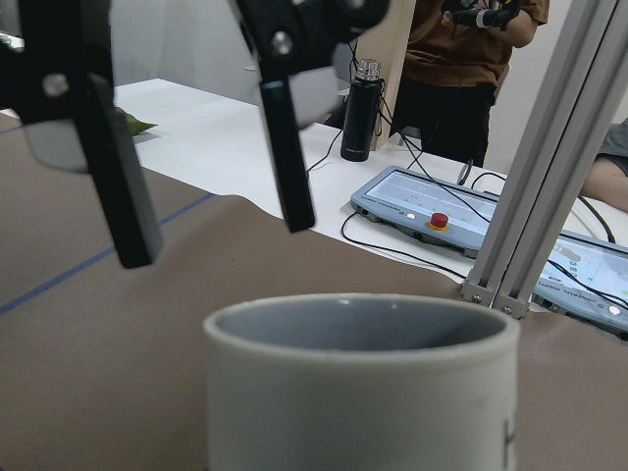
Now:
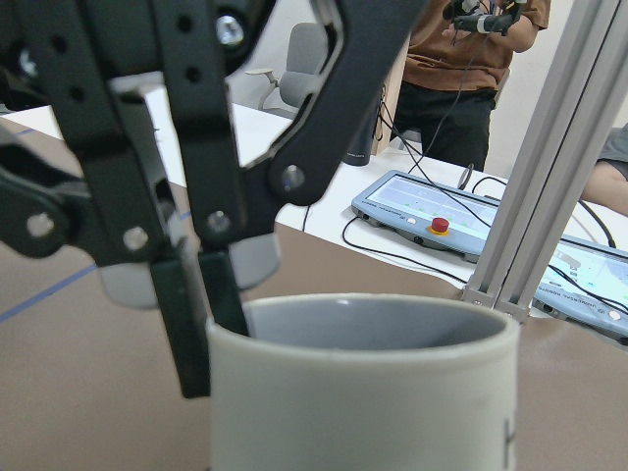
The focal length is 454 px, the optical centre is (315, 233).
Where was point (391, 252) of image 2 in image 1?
[390, 247]
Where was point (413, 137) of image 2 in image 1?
[412, 133]
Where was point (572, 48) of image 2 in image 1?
[573, 40]
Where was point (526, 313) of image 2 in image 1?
[526, 307]
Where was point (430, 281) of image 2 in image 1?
[430, 276]
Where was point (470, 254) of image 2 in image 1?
[469, 249]
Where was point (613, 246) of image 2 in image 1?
[613, 242]
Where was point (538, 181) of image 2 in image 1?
[538, 174]
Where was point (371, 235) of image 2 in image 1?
[370, 230]
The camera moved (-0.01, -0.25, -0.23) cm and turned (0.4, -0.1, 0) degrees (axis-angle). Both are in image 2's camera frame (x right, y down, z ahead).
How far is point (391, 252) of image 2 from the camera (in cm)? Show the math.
In image 1: (390, 247)
Lens distortion: small
Without the rotation = (390, 247) rotated by (-0.4, 0.1, 0) degrees = (391, 250)
Parallax in y = 250 − 252 = -2 px, too small to triangulate
Depth by eye ≈ 77.9 cm
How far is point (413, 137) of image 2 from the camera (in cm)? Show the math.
In image 1: (412, 133)
Lens distortion: small
Without the rotation = (412, 133) rotated by (-0.4, 0.1, 0) degrees = (413, 136)
Parallax in y = 136 − 137 = -1 px, too small to triangulate
Depth by eye ≈ 149.9 cm
